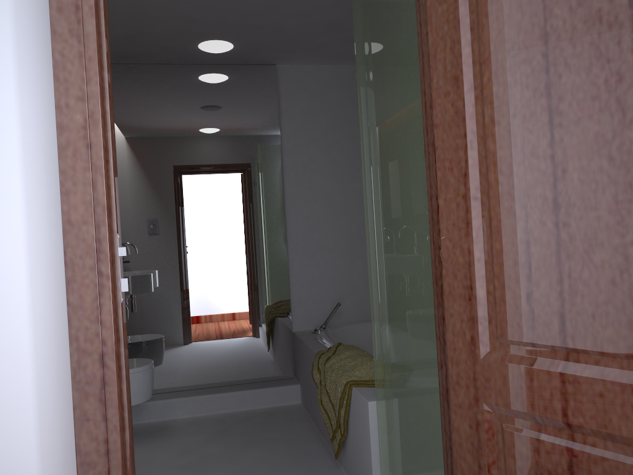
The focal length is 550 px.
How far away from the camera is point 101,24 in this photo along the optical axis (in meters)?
1.08

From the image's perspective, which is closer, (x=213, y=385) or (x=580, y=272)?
(x=580, y=272)

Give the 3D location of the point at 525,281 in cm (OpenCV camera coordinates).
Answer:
(39, 8, 103)

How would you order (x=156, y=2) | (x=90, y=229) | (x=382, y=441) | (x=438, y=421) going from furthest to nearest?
(x=156, y=2)
(x=382, y=441)
(x=438, y=421)
(x=90, y=229)

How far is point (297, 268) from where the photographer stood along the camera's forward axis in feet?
12.6

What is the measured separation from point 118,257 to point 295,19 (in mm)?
2366

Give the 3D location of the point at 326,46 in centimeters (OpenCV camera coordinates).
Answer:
(7, -123, 354)

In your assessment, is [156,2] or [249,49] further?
[249,49]

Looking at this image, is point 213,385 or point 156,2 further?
point 213,385

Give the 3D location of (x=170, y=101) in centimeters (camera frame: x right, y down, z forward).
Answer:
(-98, -91, 367)

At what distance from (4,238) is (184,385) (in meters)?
2.81

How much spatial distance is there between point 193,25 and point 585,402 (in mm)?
2823

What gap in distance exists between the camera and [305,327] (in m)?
3.86

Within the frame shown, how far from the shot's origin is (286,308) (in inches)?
150

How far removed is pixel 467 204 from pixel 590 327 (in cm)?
33

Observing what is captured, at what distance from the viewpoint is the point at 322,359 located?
2831mm

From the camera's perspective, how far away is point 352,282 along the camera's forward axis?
12.9 feet

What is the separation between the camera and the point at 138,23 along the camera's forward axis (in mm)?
2992

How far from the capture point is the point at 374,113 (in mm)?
2018

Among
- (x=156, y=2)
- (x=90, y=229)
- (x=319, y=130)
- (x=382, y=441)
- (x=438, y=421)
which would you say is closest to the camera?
(x=90, y=229)

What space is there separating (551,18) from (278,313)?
306 cm

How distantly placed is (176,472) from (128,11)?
2335 millimetres

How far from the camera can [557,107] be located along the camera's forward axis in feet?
3.16
